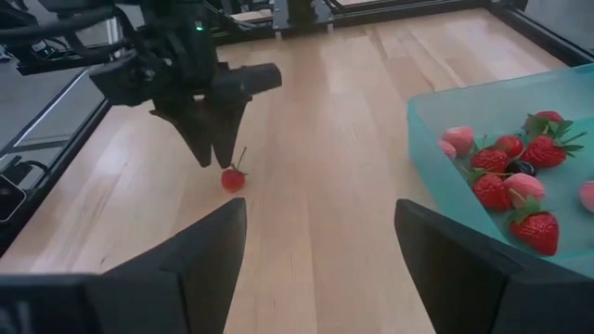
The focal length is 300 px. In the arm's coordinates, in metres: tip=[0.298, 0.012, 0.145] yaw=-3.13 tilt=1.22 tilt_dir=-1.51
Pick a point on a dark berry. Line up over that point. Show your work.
Dark berry: at (520, 169)
Where the gripper would land: below the picture
Error right in the picture ≈ 0.182 m
Error up in the picture ≈ 0.139 m
Picture right, in the arm's axes = (cos(yaw), sin(yaw)) = (cos(-3.13), sin(-3.13)) = (-1.000, -0.012)
Picture up, in the arm's axes = (-sin(yaw), cos(yaw)) = (0.012, -1.000)
Move = error right × picture right + error up × picture up = 0.182 × (-1.000, -0.012) + 0.139 × (0.012, -1.000) = (-0.180, -0.141) m
Target = tip + move = (0.298, 0.012) + (-0.180, -0.141) = (0.118, -0.129) m
Distance to move = √((-0.180)² + (-0.141)²) = 0.229 m
Lined up before the move (within 0.02 m)? 0.229 ≥ 0.02, so no
